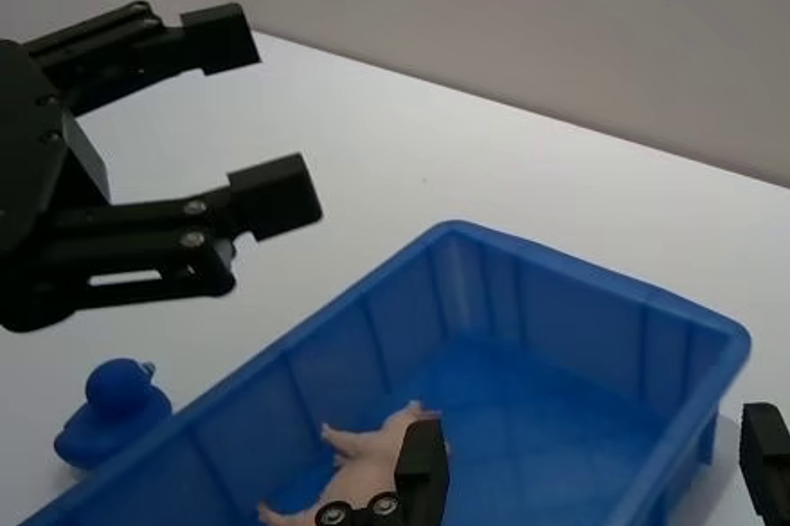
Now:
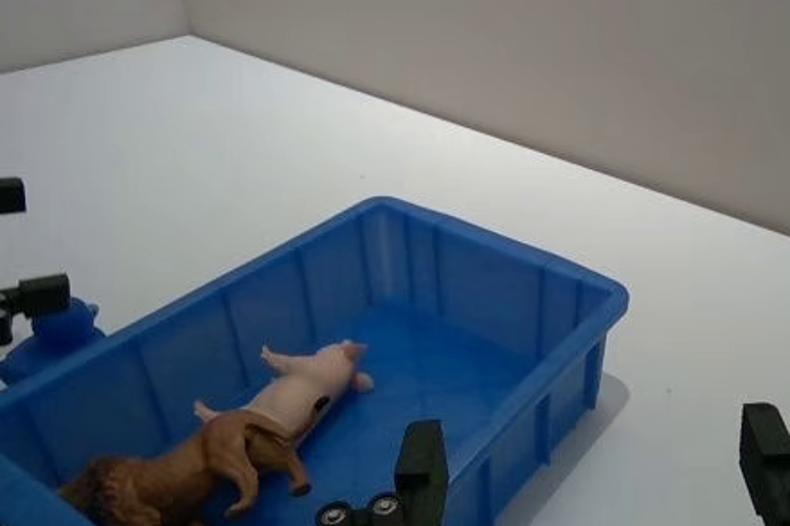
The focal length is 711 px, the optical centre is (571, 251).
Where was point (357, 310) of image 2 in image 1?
[432, 348]
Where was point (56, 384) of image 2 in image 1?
[106, 491]
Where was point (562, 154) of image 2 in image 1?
[640, 138]
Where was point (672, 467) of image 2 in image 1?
out of view
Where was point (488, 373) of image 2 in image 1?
[585, 420]
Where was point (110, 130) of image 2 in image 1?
[162, 142]
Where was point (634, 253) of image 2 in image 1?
[734, 256]
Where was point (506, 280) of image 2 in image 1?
[601, 315]
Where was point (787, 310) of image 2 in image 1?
out of view
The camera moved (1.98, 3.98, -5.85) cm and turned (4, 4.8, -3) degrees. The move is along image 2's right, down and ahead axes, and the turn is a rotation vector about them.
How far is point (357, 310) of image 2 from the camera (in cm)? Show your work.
In image 1: (432, 348)
Lens distortion: small
Corrected for the turn = (432, 348) rotated by (-4, -4.8, 3) degrees = (360, 392)
Shift in y = 392 - 310 = 82 px
Pixels from centre = 392 - 251 = 141 px
Depth = (focal length * move down - pixels from centre * move ahead) / shift = (711 * 3.98 - 141 * (-5.85)) / 82 = (2829.78 - (-824.85)) / 82 = 3654.63 / 82 = 44.6 cm
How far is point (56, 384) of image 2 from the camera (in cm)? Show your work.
In image 1: (106, 491)
Lens distortion: small
Corrected for the turn = (106, 491) rotated by (-4, -4.8, 3) degrees = (-13, 536)
Shift in y = 536 - 384 = 152 px
Pixels from centre = 536 - 251 = 285 px
Depth = (focal length * move down - pixels from centre * move ahead) / shift = (711 * 3.98 - 285 * (-5.85)) / 152 = (2829.78 - (-1667.25)) / 152 = 4497.03 / 152 = 29.6 cm
